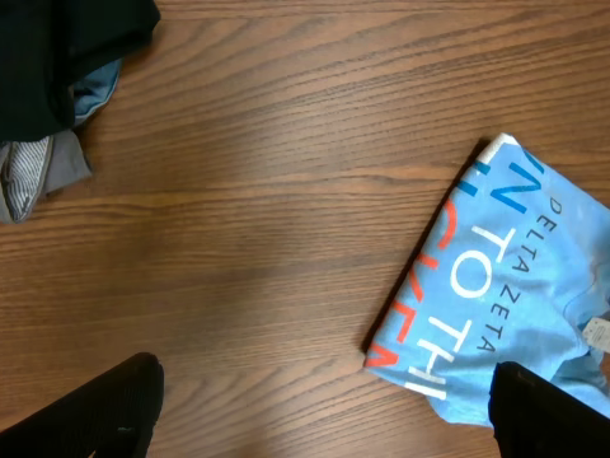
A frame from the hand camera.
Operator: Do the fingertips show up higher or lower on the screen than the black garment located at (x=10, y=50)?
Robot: lower
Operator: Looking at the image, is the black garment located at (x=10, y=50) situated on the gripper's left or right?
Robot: left
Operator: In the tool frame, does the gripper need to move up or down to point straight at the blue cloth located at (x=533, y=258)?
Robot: down
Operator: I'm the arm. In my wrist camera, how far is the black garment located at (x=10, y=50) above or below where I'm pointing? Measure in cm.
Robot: 6.4 up
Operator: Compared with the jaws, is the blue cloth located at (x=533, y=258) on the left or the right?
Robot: right
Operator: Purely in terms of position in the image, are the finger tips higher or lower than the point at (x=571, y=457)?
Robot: higher
